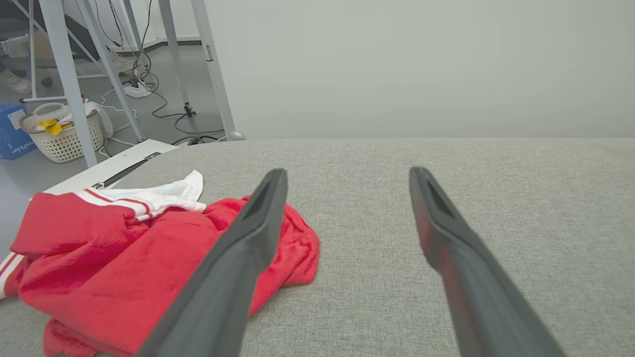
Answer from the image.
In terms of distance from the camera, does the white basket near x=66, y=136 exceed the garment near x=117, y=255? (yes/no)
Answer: Yes.
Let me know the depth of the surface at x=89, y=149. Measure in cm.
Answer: Estimated at 93.9cm.
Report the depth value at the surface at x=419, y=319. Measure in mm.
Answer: 212mm from the camera.
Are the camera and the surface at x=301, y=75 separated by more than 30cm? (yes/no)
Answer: Yes.
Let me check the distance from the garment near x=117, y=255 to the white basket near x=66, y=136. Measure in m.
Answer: Just about 1.120m.
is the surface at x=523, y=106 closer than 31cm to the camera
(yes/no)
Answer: No.
